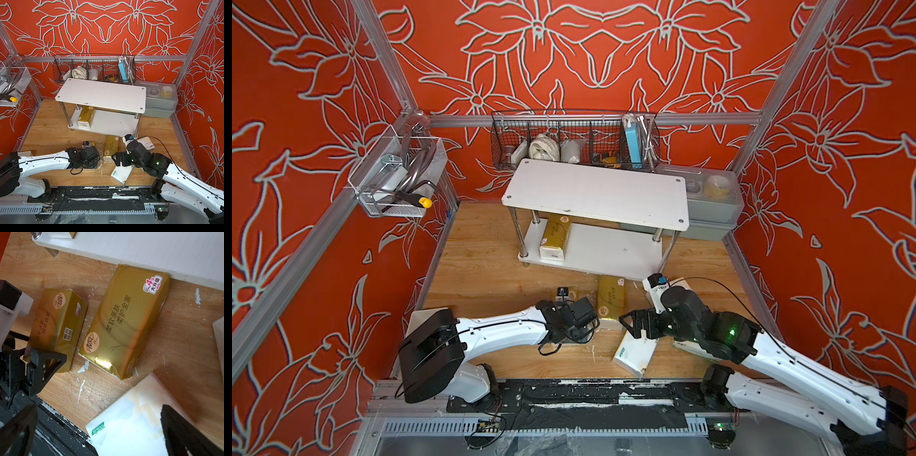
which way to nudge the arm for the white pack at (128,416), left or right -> right
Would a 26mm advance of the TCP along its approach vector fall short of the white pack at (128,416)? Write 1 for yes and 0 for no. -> 1
